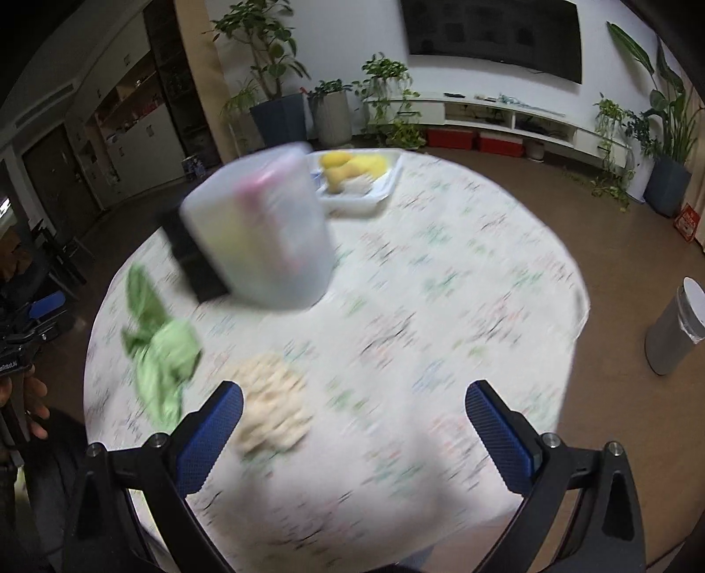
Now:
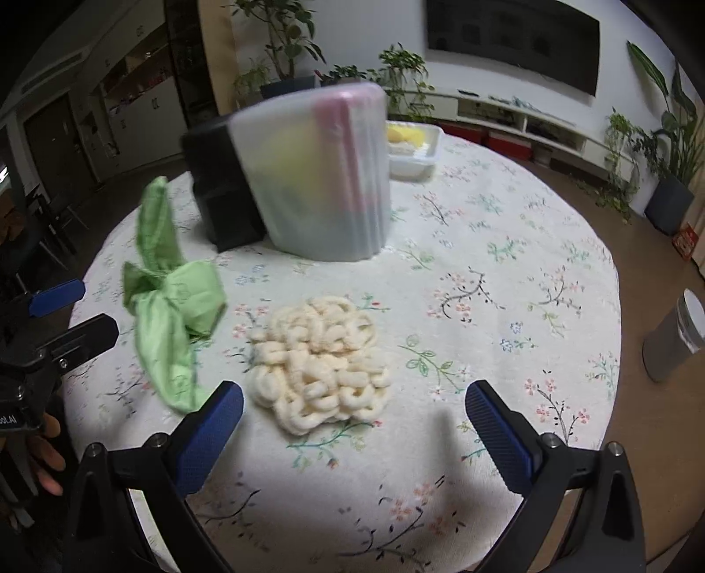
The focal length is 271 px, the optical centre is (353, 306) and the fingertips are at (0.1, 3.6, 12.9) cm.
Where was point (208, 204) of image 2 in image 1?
[184, 267]
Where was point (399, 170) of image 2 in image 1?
[353, 209]
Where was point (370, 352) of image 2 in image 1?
[290, 397]
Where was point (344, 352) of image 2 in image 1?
[270, 398]
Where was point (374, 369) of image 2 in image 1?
[292, 410]
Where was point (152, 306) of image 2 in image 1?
[145, 360]
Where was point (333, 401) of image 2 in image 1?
[259, 432]
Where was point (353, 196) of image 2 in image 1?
[281, 266]
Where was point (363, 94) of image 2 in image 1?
[278, 172]
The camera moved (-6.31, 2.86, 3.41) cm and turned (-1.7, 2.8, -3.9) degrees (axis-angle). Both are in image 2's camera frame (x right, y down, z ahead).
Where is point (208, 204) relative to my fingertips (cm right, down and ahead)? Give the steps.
Same point in image 1: (184, 267)
Lens distortion: too large to triangulate
Depth ≈ 19.9 cm
Right of the camera ≈ -12.7 cm
Down from the camera ≈ -8.9 cm
From the fingertips = (right, down, depth) − fingertips = (-12.7, -8.9, 19.9) − (0.1, 3.6, 12.9) = (-12.8, -12.5, 7.0) cm
If I closed now, would that point be between the fingertips? no
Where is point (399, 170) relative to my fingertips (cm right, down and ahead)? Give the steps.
Same point in image 1: (353, 209)
Lens distortion: too large to triangulate
Depth ≈ 28.8 cm
Right of the camera ≈ 5.5 cm
Down from the camera ≈ -16.0 cm
From the fingertips = (right, down, depth) − fingertips = (5.5, -16.0, 28.8) − (0.1, 3.6, 12.9) = (5.4, -19.6, 15.9) cm
If I closed now, would that point be between the fingertips? no
